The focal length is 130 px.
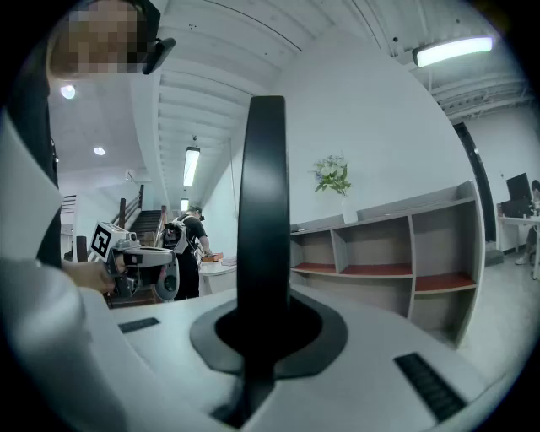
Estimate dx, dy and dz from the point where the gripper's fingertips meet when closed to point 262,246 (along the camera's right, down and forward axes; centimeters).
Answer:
(0.4, -3.9, -4.9)

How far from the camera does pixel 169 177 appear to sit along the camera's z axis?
2823mm

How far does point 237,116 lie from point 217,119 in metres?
0.334

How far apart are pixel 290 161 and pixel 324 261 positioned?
2.561 feet

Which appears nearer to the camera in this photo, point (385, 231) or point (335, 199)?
point (385, 231)

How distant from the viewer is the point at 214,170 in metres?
2.849

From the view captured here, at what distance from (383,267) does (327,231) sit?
0.358 metres

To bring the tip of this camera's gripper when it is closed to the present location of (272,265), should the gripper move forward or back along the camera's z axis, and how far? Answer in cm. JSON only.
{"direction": "back", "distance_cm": 5.0}

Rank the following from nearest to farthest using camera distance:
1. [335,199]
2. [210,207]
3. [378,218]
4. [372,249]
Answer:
[378,218] → [372,249] → [335,199] → [210,207]

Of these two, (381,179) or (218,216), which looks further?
(218,216)

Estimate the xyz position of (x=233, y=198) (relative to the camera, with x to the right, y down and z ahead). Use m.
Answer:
(-0.556, -0.268, 1.899)

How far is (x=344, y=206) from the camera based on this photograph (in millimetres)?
593

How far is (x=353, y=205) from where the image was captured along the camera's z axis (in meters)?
0.599

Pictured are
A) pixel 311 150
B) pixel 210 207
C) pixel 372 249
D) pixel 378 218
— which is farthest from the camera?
pixel 210 207

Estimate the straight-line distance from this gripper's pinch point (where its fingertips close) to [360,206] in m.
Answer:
0.687

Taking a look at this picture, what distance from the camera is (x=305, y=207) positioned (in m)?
0.864

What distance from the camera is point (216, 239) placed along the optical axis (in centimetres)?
254.1

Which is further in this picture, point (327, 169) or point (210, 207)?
point (210, 207)

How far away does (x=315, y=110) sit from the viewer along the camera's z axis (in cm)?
76.2

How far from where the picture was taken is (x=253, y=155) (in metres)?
0.064

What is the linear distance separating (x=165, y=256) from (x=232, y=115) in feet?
7.414

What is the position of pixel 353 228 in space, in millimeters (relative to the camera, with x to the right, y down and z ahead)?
(446, 63, 609)

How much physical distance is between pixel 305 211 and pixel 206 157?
8.746ft

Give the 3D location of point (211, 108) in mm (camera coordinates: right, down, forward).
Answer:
(-867, -1603, 1473)

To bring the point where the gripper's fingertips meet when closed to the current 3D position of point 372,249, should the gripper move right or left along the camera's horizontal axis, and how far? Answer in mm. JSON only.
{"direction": "right", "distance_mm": 520}

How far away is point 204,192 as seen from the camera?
3639 mm

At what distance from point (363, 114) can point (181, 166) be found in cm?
338.1
